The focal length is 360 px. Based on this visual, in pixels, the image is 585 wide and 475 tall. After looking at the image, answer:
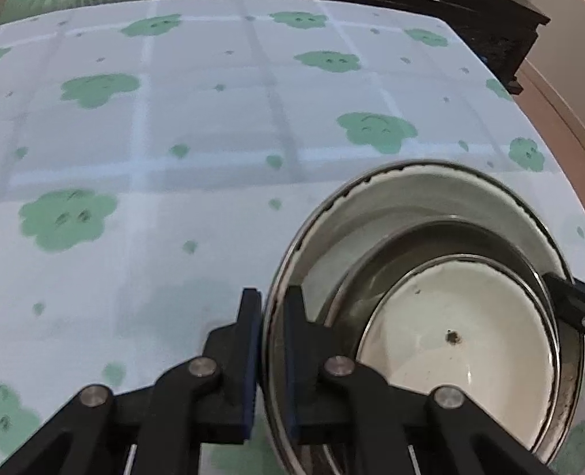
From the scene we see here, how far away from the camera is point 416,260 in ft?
0.458

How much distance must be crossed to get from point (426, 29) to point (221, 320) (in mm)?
458

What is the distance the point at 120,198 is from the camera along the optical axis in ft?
0.647

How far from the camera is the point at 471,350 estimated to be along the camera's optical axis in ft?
0.477

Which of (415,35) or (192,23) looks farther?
(415,35)

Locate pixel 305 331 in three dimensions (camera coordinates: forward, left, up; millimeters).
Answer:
(95, -4, -26)

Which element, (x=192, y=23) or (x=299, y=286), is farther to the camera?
(x=192, y=23)

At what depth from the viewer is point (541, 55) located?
6.798 ft

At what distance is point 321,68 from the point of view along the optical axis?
298mm

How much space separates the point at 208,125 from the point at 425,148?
0.173 metres

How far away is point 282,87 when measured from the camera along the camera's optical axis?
10.81 inches

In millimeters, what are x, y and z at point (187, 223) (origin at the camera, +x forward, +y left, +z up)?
(199, 61, 8)

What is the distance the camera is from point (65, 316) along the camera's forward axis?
0.515 ft

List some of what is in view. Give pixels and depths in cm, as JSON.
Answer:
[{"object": "green-flowered pale tablecloth", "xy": [170, 161], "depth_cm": 21.7}]

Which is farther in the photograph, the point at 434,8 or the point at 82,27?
the point at 434,8

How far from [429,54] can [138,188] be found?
35.9 centimetres

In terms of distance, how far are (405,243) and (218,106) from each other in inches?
7.16

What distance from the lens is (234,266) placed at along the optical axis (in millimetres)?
193
